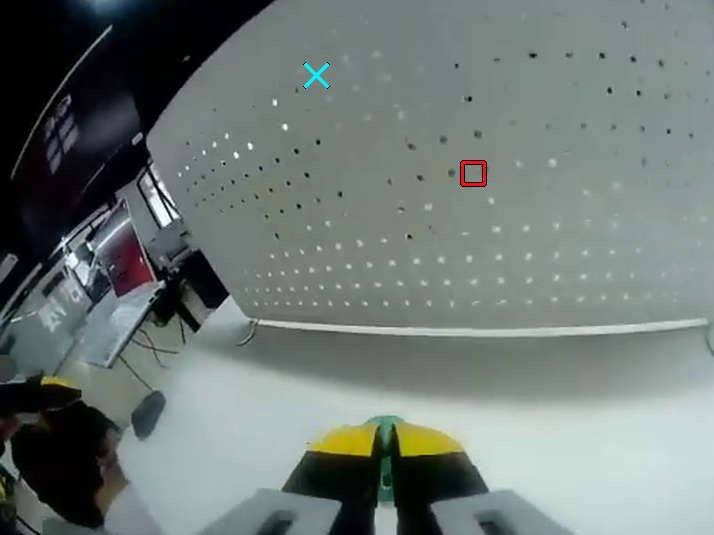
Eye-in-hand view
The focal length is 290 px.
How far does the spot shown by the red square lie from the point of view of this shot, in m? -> 0.191 metres
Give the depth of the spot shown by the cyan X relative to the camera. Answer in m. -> 0.189 metres
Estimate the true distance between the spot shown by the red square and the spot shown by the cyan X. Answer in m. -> 0.144 metres
